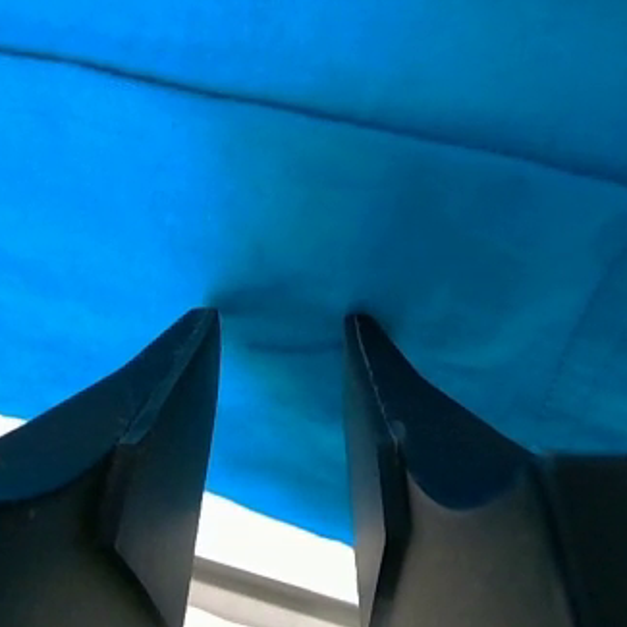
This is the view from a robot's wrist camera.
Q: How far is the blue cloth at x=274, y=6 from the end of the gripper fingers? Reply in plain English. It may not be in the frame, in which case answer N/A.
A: Straight-line range from the fingertips to the blue cloth at x=274, y=6: 6 cm.
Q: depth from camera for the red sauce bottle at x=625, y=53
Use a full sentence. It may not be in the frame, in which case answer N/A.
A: N/A
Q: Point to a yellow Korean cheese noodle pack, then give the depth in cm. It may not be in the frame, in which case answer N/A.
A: N/A
